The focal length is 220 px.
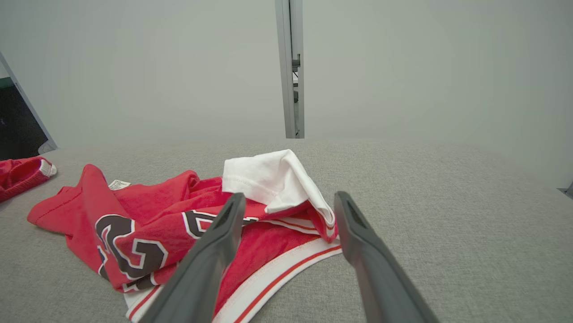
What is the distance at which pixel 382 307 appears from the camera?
0.194 feet

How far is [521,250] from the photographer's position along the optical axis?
0.19 metres

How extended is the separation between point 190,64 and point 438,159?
56.9 cm

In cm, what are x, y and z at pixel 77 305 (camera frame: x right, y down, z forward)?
(-17.1, 11.9, 17.1)

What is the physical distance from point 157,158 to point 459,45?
662 mm

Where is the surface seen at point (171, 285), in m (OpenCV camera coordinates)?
(-0.032, 0.035, 0.060)

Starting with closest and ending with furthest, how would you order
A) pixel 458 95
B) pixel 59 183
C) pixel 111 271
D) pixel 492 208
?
pixel 111 271 → pixel 492 208 → pixel 59 183 → pixel 458 95

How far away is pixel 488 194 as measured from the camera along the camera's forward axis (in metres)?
0.26

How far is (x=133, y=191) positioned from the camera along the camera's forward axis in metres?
0.24

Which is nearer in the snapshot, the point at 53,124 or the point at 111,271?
the point at 111,271

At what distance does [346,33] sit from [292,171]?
1.420 feet

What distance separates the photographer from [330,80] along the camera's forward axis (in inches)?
21.09

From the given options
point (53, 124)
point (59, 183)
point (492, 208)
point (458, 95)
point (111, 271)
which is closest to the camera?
point (111, 271)

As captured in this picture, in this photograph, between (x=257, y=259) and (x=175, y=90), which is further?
(x=175, y=90)

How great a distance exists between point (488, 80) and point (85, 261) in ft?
2.60

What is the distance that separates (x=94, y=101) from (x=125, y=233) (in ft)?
2.21

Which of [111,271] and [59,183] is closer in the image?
[111,271]

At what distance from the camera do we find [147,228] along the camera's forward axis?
0.15 m

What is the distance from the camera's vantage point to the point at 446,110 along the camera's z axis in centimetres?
54.5

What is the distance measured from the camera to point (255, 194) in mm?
191

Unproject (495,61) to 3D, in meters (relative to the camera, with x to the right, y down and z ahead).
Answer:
(0.486, -0.230, 0.480)

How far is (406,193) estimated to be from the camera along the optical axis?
0.26m

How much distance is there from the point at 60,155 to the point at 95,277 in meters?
0.34
